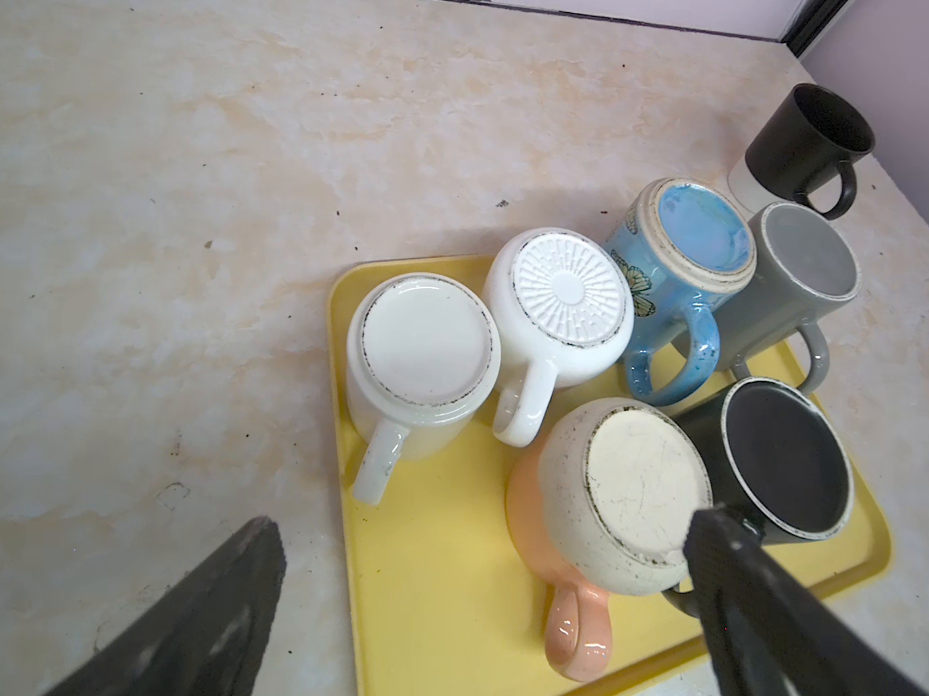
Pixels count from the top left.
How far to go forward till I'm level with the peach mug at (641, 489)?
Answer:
9 centimeters
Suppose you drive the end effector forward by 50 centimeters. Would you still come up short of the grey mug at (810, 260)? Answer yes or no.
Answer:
no
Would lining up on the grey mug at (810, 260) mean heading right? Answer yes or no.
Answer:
yes
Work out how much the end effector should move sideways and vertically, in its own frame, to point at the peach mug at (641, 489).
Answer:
right by 8 centimeters, down by 9 centimeters
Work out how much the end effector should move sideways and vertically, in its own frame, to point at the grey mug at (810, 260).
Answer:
right by 22 centimeters, down by 3 centimeters
